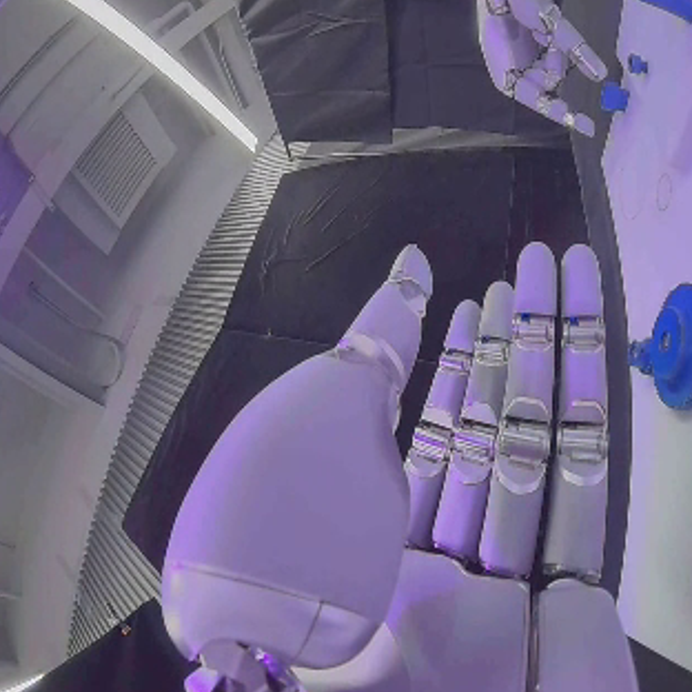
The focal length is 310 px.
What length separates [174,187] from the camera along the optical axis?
6.499 ft

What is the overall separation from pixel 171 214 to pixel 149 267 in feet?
1.250

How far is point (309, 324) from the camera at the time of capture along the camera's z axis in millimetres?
1005

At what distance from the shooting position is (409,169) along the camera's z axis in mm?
1112

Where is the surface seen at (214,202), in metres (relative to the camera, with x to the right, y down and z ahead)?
(-0.928, -0.808, 1.929)

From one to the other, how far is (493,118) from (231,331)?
4.255 ft

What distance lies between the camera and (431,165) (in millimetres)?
1077

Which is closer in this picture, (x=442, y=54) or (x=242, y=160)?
(x=442, y=54)

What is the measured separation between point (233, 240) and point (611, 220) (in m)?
1.590

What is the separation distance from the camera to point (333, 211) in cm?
119.1

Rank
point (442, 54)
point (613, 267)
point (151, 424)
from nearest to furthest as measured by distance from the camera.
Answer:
1. point (613, 267)
2. point (442, 54)
3. point (151, 424)

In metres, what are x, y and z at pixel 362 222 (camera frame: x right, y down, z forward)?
(0.058, -0.370, 1.092)

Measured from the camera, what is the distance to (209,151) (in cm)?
200.0

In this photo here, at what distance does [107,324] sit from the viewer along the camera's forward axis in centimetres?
154.5

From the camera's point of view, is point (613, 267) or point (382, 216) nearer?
point (613, 267)

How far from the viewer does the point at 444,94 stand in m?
1.051

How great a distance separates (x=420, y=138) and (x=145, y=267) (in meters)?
1.740

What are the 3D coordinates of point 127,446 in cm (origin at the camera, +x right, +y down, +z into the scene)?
(-111.3, 38.2, 126.3)

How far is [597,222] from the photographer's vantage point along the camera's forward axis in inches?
10.60

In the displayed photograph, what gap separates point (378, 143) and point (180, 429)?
1.259m

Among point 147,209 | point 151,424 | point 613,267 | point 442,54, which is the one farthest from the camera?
point 147,209

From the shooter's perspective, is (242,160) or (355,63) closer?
(355,63)

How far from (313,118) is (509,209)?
36.80 inches
